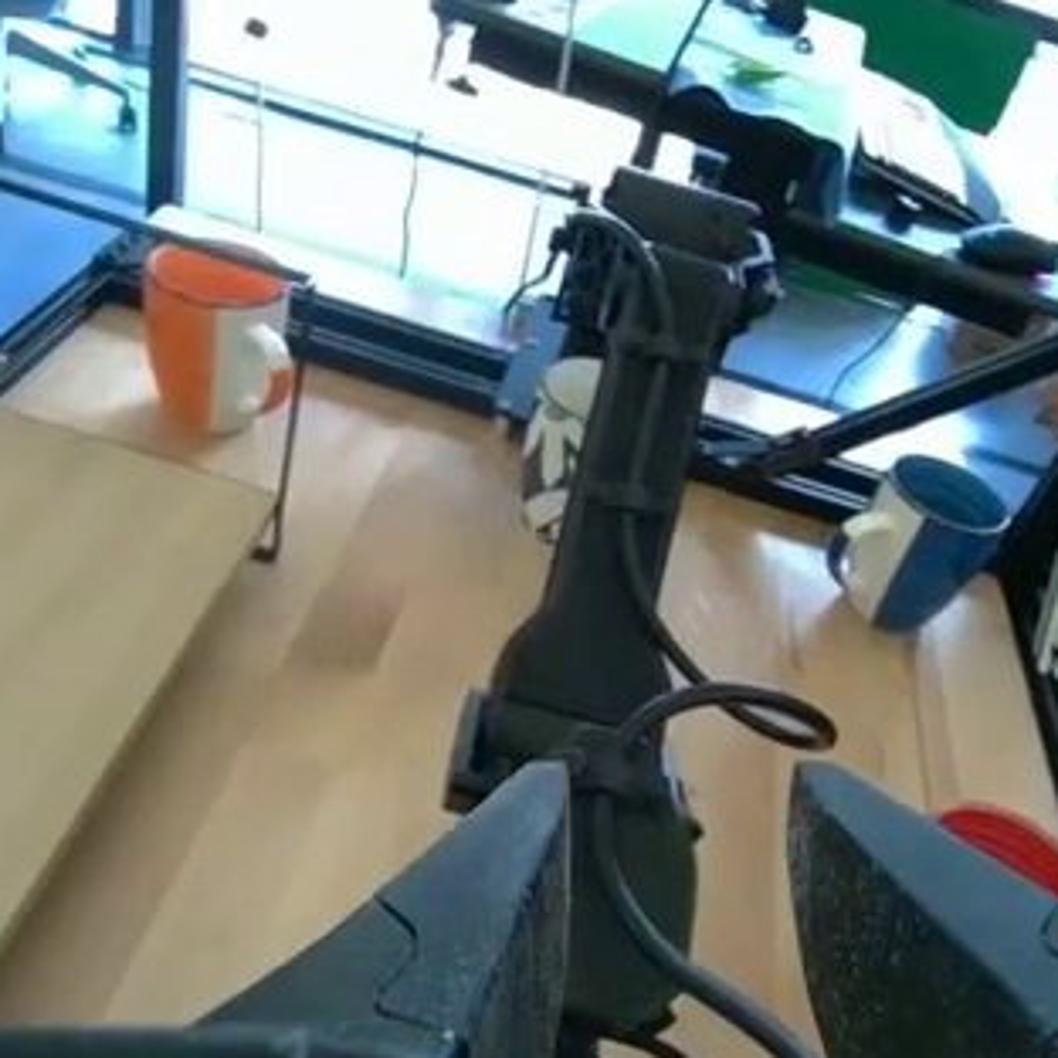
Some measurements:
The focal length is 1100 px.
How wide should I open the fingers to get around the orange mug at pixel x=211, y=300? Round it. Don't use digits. Nine centimetres
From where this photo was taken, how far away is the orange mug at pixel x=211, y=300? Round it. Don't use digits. Sixty-five centimetres
